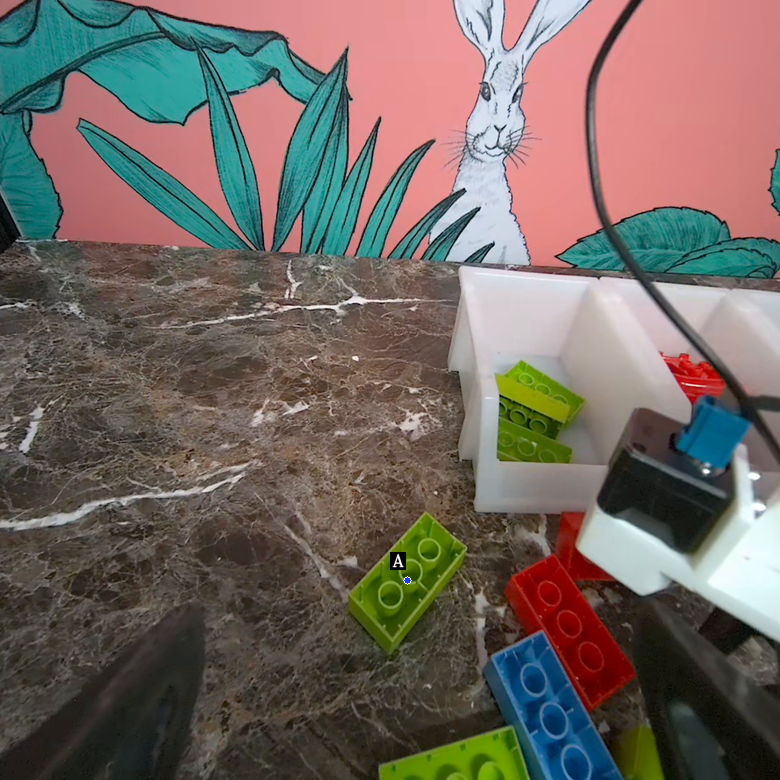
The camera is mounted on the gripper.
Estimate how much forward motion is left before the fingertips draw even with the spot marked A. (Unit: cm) Looks like 11.2cm.
